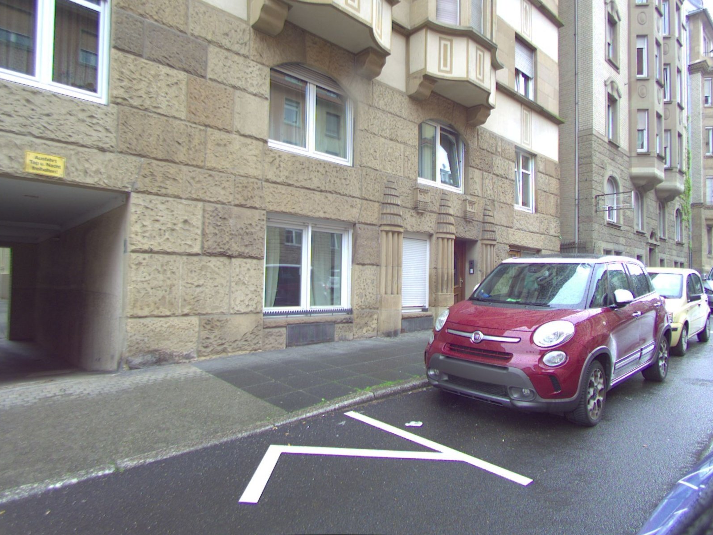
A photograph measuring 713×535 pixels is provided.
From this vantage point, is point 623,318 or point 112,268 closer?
point 623,318

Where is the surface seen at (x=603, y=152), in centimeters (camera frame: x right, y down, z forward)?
(948, -426, 1740)

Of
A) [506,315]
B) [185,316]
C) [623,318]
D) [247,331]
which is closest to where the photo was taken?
[506,315]

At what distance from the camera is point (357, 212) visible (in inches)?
335

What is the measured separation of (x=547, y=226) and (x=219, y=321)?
11.1 meters

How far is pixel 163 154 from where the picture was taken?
237 inches

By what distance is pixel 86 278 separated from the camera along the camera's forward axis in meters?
7.53

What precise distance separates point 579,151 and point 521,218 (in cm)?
656

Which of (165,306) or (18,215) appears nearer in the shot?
(165,306)

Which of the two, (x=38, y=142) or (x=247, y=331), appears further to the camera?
(x=247, y=331)

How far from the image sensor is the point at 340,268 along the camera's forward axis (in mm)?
8765

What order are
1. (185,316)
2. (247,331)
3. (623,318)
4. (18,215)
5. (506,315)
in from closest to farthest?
(506,315), (623,318), (185,316), (247,331), (18,215)

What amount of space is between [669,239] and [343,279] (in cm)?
2242

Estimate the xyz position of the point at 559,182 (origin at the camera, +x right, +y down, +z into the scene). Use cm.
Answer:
(801, -323, 1783)

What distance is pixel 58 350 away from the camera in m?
9.40

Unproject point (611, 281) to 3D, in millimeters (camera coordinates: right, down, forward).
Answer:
(2822, 155, 5047)

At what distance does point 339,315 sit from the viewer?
8215mm

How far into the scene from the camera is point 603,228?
17.4 meters

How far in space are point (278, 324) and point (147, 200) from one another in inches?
109

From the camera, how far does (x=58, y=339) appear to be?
9.35 metres

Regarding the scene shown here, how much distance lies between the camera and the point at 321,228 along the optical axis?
8.25m

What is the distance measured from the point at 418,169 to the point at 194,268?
5462mm

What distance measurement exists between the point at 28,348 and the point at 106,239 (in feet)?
19.7
